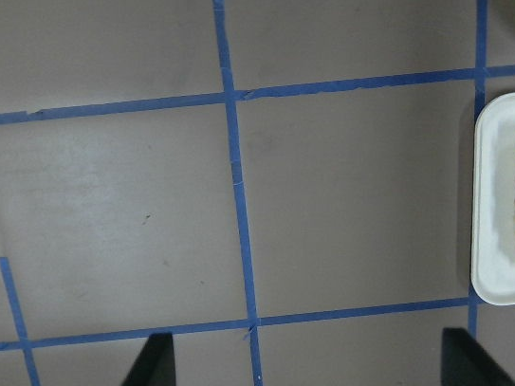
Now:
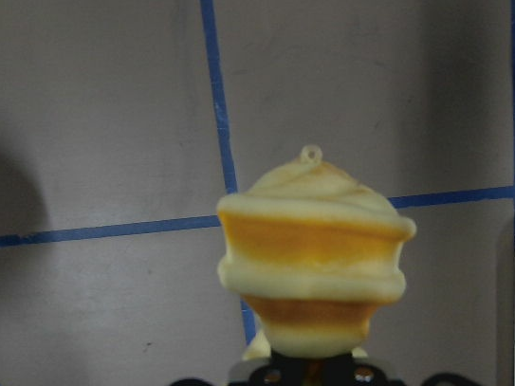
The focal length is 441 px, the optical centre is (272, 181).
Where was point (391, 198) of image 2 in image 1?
[367, 78]
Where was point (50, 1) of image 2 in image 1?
out of view
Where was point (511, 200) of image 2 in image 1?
[473, 81]
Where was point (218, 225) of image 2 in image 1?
[214, 102]
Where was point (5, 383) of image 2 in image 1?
[12, 257]
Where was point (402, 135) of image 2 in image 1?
[379, 18]
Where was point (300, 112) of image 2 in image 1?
out of view
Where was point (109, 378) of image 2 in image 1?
[111, 250]
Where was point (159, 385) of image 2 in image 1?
[158, 256]
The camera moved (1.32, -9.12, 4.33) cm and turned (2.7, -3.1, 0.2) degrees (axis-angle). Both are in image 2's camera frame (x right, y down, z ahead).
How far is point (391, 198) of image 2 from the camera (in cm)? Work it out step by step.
Match in image 1: (367, 78)
Lens distortion: small
With the camera's turn undone = (367, 78) rotated by (-2.7, 3.1, -0.2) degrees = (391, 98)
Disparity in y = 98 - 198 = -100 px
Pixels from centre = 98 - 181 = -83 px
Depth = (focal length * move down - pixels from centre * move ahead) / disparity = (441 * (-9.12) - (-83) * 4.33) / (-100) = (-4021.92 - (-359.39)) / (-100) = -3662.53 / (-100) = 36.6 cm
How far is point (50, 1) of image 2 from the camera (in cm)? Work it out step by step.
Match in image 1: out of view, so can't triangulate
Depth by eye ≈ 34.2 cm
